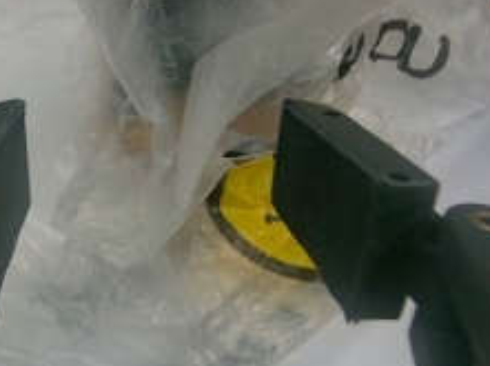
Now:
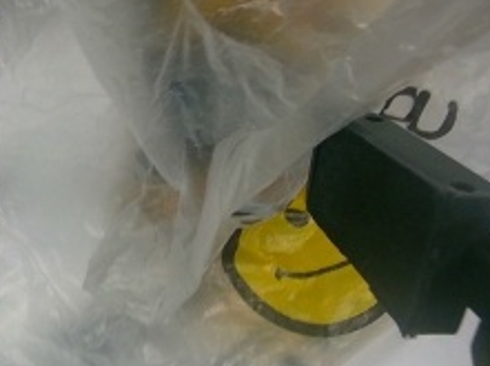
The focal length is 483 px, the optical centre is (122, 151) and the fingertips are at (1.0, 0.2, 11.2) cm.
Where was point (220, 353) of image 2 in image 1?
[210, 303]
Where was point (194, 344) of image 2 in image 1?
[180, 292]
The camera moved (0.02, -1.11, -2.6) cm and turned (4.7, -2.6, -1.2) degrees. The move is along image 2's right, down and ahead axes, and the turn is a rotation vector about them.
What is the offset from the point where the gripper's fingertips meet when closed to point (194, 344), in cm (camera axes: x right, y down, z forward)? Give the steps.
Match in image 1: (180, 292)
Lens distortion: small
Corrected for the turn = (180, 292) rotated by (-4.7, 2.6, 1.2) degrees = (201, 339)
Disparity in x = 201 - 194 = 7 px, too small to triangulate
Estimated depth: about 22.4 cm
Right of the camera = (x - centre x) * depth / focal length = (194 - 122) * 22.4 / 483 = 3.3 cm
Down from the camera = (y - centre y) * depth / focal length = (344 - 151) * 22.4 / 483 = 9.0 cm
Offset = (right, down, depth) - fingertips = (3.3, 9.0, 22.4) - (1.0, 0.2, 11.2) = (2.3, 8.8, 11.2) cm
Between the fingers? no
